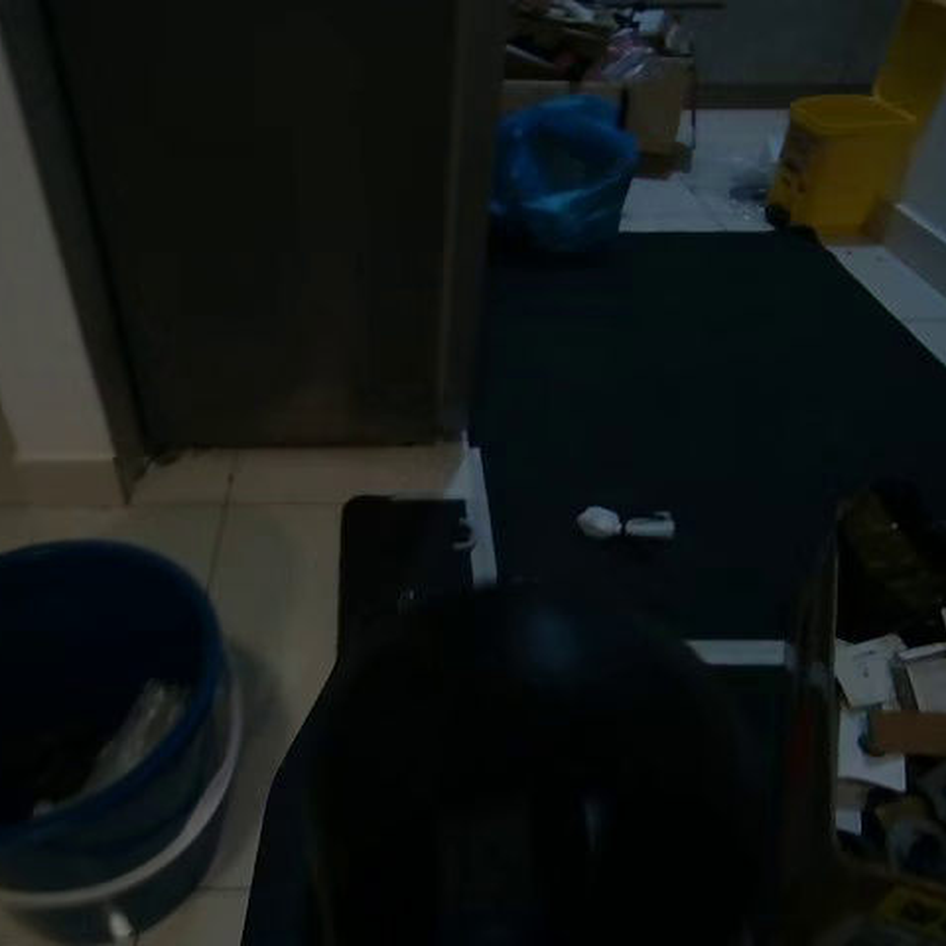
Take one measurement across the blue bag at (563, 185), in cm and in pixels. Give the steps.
True size ≈ 30.3 cm
Edges: (558, 250), (572, 95)
Size in the image = √((572 - 558)² + (250 - 95)²) = 156 px
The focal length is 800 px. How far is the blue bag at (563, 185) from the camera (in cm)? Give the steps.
Distance = focal length · true size / size in the image = 800 · 30.3 / 156 = 155.4 cm
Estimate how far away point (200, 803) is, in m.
0.662
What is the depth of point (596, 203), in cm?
162.3
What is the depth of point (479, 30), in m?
0.852
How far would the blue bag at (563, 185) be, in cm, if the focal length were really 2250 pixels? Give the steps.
Distance = focal length · true size / size in the image = 2250 · 30.3 / 156 = 437.0 cm
